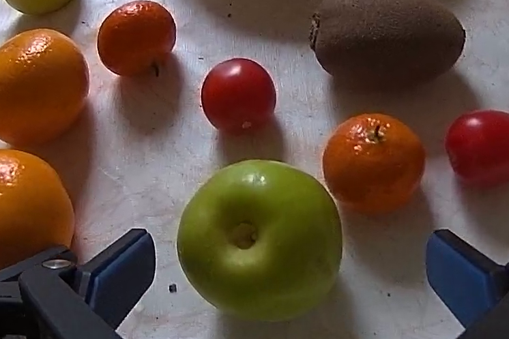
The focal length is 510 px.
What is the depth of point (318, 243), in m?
0.148
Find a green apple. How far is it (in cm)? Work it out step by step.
Location: (258, 234)
Edges: (179, 228), (341, 251)
Size in pixels = √((341 − 179)² + (251 − 228)²) = 164 px
True size ≈ 5.1 cm
Depth = focal length × true size ÷ size in pixels = 510 × 5.1 ÷ 164 = 15.9 cm
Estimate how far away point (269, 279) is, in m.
0.144
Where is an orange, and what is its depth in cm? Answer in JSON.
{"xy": [4, 207], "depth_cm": 16.2}
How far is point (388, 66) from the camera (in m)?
0.204
